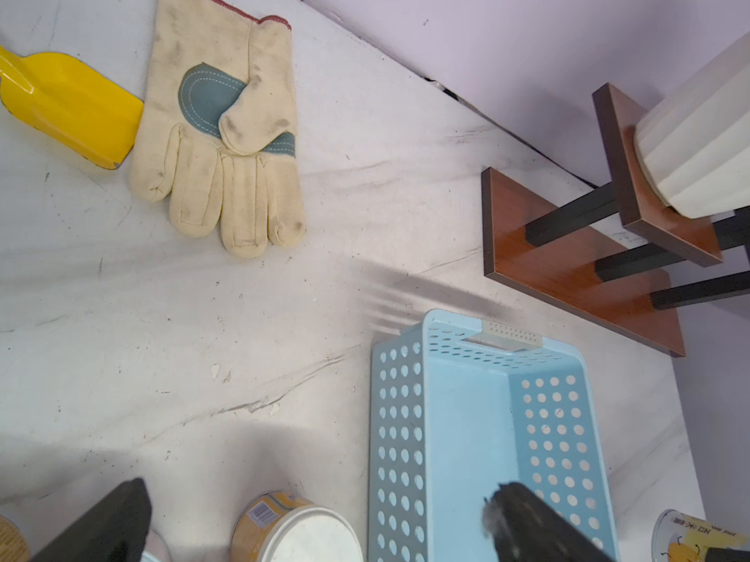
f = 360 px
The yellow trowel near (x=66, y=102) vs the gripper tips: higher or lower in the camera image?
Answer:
higher
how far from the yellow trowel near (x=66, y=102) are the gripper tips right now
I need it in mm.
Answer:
319
